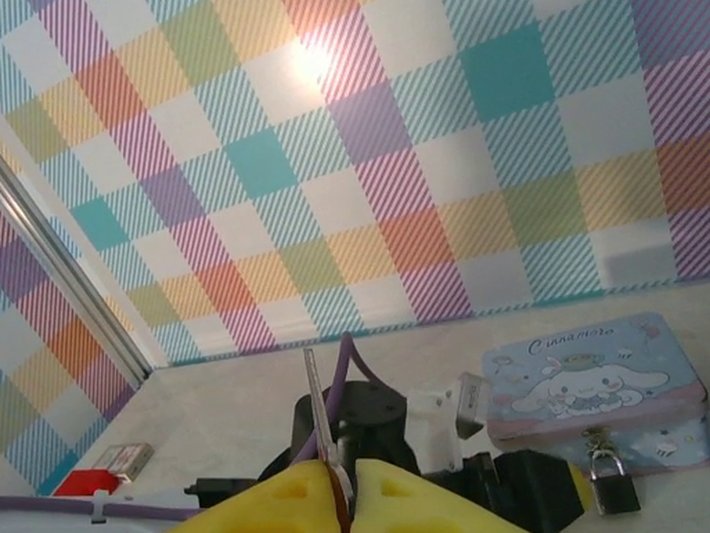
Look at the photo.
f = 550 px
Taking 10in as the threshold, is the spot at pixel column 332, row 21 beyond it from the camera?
yes
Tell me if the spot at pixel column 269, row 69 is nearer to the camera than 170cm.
yes
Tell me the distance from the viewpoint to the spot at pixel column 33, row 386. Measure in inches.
about 35.4in
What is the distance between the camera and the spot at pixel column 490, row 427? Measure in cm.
about 48.9cm
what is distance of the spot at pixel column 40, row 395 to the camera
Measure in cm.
about 90.6cm
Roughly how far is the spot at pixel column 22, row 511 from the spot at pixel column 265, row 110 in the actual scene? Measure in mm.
about 572mm
